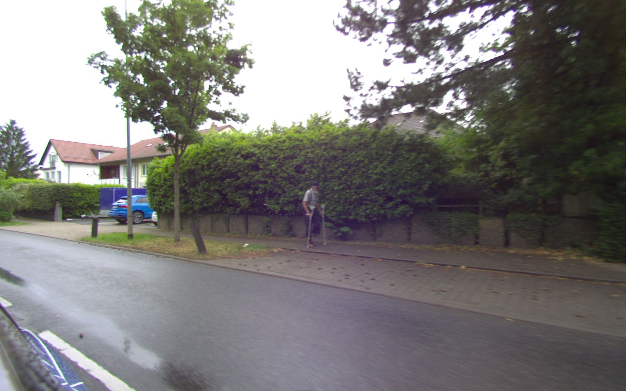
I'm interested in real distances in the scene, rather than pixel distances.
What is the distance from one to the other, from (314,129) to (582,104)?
6.14 meters

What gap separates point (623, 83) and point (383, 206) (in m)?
5.01

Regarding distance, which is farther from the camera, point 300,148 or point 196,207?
point 196,207

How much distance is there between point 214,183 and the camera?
40.4ft

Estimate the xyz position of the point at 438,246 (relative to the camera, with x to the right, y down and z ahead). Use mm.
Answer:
(3067, 1190, 7649)

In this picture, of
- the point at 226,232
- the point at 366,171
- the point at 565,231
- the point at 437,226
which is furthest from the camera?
the point at 226,232

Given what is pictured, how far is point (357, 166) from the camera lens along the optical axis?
8740 millimetres

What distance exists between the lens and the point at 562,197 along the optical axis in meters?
6.92

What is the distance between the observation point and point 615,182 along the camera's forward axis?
5714 mm

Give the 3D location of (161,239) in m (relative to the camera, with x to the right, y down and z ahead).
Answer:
(-4.72, 1.43, 10.49)

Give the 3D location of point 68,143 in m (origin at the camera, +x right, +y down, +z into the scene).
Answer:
(-38.37, -7.94, 52.17)

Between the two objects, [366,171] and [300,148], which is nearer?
[366,171]

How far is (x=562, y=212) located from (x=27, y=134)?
71.8 meters

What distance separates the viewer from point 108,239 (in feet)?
36.6

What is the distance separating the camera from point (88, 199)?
2383cm

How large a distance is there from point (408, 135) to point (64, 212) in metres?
24.8

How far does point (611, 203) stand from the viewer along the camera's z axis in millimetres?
5782

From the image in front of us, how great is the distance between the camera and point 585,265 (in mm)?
5477

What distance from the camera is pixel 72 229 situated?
53.1ft

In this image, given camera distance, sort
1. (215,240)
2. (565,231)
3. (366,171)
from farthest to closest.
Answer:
1. (215,240)
2. (366,171)
3. (565,231)

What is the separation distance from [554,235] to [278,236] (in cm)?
718

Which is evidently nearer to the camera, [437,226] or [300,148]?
[437,226]

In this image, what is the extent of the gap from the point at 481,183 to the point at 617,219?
2.55 meters
